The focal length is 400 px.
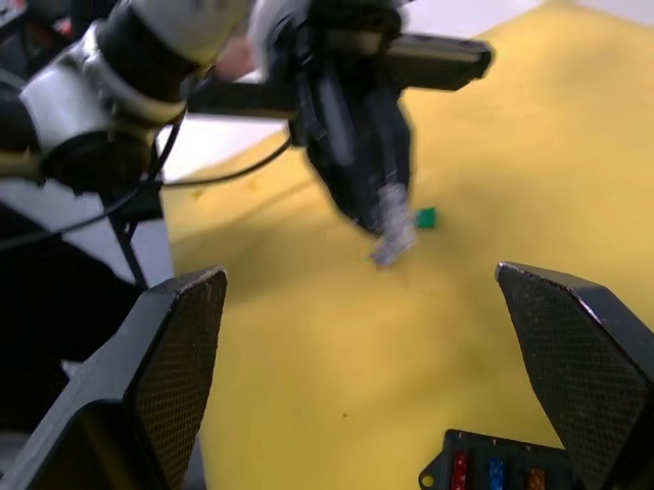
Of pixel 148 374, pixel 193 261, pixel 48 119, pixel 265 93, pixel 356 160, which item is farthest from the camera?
pixel 193 261

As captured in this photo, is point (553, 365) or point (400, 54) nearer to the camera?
point (553, 365)

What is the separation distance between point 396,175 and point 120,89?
0.19 m

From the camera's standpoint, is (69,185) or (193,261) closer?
(69,185)

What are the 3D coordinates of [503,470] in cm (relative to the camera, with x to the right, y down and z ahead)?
(7.6, 9.8, 17.2)

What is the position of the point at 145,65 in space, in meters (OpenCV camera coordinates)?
(-0.101, -0.098, 0.217)

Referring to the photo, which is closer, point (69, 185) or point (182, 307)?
point (182, 307)

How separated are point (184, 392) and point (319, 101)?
10.0cm

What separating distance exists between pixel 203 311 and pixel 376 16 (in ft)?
0.39

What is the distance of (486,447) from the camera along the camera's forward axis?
0.18m

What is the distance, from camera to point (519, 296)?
0.310 ft

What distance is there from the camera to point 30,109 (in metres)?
0.23

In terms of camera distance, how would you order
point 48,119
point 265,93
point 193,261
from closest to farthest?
point 265,93 → point 48,119 → point 193,261

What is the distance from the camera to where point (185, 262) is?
13.96 inches

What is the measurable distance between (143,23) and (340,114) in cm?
14.3

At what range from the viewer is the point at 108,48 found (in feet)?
0.70

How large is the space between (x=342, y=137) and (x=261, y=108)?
0.06 meters

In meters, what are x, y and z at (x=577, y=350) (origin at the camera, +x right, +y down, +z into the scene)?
(0.045, 0.019, 0.072)

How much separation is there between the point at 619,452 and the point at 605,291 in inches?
1.10

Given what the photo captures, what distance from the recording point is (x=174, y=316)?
0.07 meters

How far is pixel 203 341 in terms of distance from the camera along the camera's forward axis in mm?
85

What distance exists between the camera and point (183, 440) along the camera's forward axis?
72 mm

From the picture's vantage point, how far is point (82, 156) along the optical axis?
0.24m
